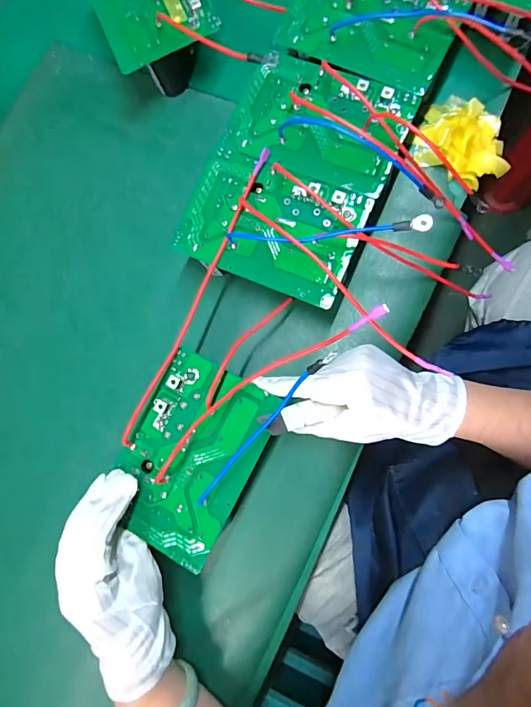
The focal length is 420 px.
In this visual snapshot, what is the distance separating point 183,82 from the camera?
461 millimetres

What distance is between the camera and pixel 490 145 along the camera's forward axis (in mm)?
398

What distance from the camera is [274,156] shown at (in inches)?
14.95

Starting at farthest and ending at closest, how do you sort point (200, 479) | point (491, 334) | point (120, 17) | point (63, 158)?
1. point (491, 334)
2. point (63, 158)
3. point (120, 17)
4. point (200, 479)

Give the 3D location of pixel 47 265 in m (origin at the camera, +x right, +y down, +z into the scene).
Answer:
(-0.241, -0.098, 0.469)

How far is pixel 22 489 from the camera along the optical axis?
1.500ft

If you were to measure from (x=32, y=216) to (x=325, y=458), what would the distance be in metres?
0.415

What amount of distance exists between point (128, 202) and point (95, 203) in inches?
1.55

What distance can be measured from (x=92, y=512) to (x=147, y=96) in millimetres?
440

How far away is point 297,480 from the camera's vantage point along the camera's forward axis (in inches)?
15.67

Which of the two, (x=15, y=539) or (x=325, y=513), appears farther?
(x=15, y=539)

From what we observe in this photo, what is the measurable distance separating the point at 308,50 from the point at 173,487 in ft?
1.402

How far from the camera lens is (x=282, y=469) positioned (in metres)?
0.401

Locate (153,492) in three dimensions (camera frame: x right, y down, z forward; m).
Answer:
(-0.096, 0.120, 0.369)

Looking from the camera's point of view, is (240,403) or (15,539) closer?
(240,403)

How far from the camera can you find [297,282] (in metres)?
0.370

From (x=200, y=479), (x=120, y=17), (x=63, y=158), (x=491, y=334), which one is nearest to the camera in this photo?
(x=200, y=479)

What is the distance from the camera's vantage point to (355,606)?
466 millimetres

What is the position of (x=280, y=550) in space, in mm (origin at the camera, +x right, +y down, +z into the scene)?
(14, 183, 397)

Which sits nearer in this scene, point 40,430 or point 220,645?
point 220,645

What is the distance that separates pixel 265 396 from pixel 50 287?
11.06 inches

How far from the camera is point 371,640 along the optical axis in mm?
340

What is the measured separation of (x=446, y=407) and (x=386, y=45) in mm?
336
